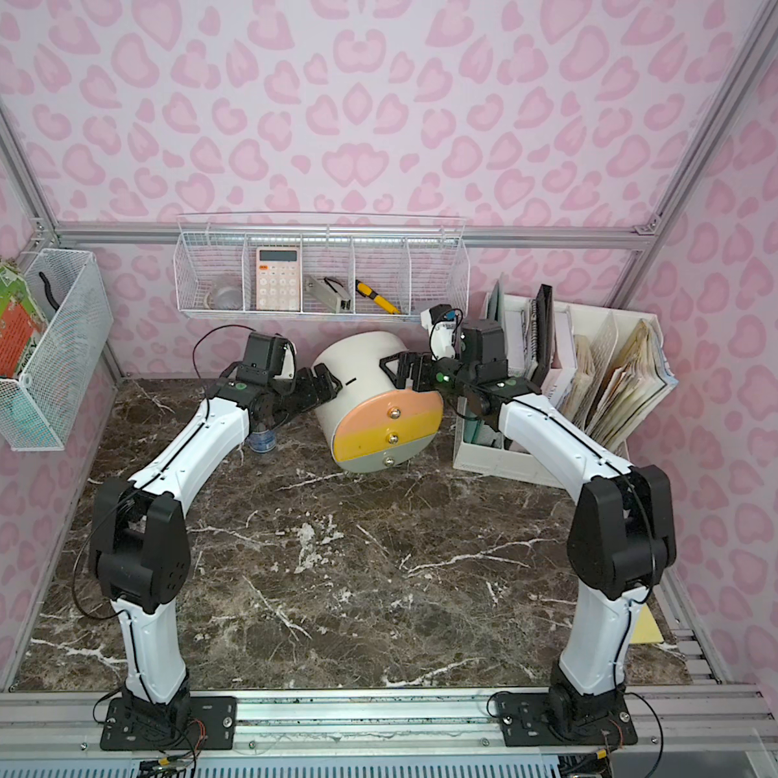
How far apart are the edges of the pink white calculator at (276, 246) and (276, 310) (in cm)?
12.6
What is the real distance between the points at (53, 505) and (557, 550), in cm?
101.1
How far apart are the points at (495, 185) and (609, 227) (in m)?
0.264
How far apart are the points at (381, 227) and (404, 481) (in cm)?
52.2
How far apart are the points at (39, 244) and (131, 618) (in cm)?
73.8
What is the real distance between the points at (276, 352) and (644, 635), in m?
0.777
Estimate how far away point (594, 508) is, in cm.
50.6
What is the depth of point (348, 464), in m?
0.958
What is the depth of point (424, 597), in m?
0.876
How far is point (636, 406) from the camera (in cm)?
89.6
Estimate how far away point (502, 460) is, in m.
0.991
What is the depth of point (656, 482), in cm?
51.7
